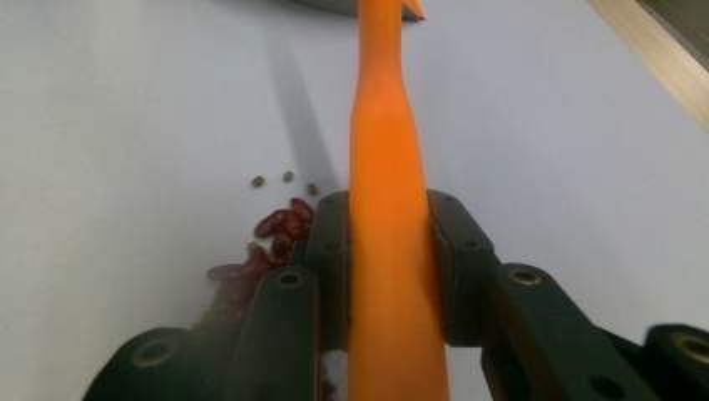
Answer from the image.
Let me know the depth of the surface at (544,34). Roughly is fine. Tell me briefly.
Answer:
Around 0.28 metres.
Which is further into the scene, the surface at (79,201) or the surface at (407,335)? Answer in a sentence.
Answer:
I'd go with the surface at (79,201).
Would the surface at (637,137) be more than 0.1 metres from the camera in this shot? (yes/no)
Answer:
yes
